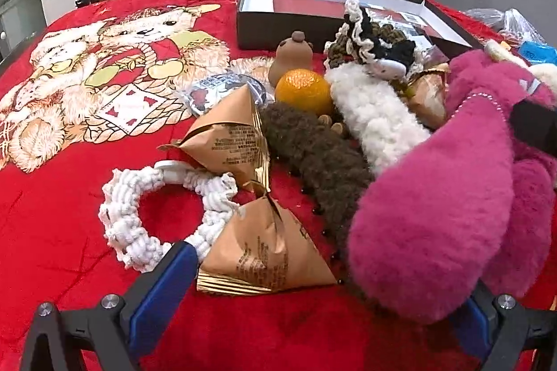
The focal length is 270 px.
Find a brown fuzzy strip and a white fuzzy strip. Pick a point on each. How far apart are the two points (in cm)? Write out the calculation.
Brown fuzzy strip: pixel (334, 171), depth ≈ 12.0 cm
White fuzzy strip: pixel (386, 129), depth ≈ 11.9 cm
Difference in the image plane ≈ 3.0 cm
Depth difference = 12.0 - 11.9 = 0.1 cm
Straight-line distance = √(difference in the image plane² + depth difference²) = √(3.0² + 0.1²) = 3.0 cm
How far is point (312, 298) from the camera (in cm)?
11.0
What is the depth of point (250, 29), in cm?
22.5
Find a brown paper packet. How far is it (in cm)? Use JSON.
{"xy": [263, 251], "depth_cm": 9.8}
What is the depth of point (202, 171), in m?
0.133
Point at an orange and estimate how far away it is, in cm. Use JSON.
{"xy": [302, 88], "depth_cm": 16.2}
